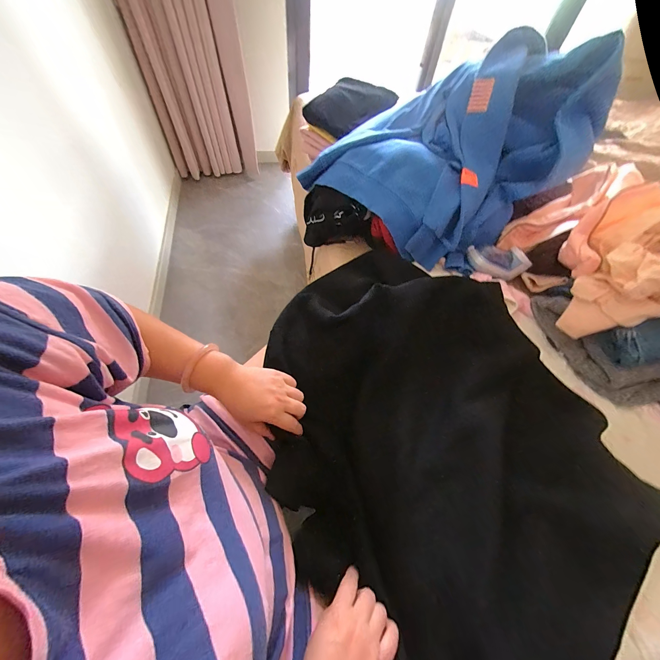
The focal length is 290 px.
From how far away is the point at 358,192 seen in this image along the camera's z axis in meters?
0.569

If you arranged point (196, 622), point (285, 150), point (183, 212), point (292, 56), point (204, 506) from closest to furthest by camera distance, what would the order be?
point (196, 622), point (204, 506), point (285, 150), point (183, 212), point (292, 56)

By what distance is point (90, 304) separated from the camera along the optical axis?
1.014 ft

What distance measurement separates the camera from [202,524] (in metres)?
0.252

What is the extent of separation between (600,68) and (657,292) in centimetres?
38.2

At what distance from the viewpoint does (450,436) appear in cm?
41.9

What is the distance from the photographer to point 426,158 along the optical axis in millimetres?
542

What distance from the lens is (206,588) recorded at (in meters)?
0.222

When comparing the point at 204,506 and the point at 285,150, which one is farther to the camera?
the point at 285,150

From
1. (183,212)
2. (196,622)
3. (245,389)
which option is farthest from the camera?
(183,212)

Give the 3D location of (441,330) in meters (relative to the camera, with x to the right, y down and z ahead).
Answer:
(0.180, 0.001, 0.463)

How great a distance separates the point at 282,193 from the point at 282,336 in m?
1.119

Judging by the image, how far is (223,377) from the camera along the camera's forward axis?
0.369 metres

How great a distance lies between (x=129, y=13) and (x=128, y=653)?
158.4 cm

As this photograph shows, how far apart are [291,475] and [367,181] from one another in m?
0.544

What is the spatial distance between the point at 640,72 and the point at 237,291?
1.881 metres

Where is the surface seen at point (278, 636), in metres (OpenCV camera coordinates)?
(-0.055, 0.326, 0.305)

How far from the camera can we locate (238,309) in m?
1.029

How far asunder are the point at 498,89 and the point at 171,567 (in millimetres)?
788

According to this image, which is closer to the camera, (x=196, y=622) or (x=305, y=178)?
(x=196, y=622)

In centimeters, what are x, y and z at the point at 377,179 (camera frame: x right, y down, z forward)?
(9.2, -29.5, 56.0)

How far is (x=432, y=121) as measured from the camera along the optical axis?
0.580m

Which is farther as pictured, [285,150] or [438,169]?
[285,150]
